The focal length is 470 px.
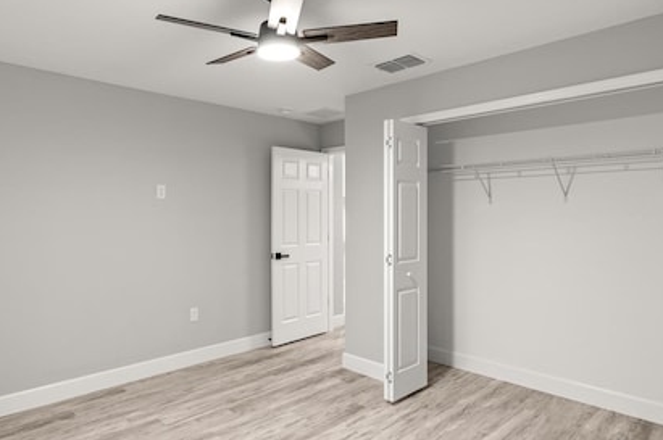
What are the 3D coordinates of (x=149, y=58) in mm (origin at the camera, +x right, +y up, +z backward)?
(-1363, 1200, -3395)

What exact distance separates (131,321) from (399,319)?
239cm

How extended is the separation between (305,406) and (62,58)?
320 centimetres

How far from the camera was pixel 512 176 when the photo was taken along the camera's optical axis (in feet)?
13.5

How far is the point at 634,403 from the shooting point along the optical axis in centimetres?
347

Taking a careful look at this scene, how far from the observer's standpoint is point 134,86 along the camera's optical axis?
411 cm

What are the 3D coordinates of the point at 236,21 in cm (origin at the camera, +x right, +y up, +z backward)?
(-58, 120, -278)

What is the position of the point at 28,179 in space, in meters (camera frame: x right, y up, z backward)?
(-2.38, 0.32, -3.53)

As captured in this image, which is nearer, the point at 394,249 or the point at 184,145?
the point at 394,249

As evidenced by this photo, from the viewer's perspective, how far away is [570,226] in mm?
3803

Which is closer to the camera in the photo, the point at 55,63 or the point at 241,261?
the point at 55,63

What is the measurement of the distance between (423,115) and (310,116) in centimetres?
192

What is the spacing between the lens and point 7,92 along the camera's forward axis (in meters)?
3.40

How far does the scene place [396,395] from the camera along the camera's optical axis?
3679mm

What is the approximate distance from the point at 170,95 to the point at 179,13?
191 cm

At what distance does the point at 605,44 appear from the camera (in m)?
3.03

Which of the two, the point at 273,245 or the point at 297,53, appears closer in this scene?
the point at 297,53

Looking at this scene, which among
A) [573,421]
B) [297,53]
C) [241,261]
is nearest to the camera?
[297,53]

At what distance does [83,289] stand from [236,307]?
1611 mm

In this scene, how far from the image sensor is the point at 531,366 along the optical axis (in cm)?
401

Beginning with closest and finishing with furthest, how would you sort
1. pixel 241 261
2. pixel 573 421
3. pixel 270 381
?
pixel 573 421
pixel 270 381
pixel 241 261

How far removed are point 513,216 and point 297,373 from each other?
2.40 metres

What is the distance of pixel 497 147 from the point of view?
420cm
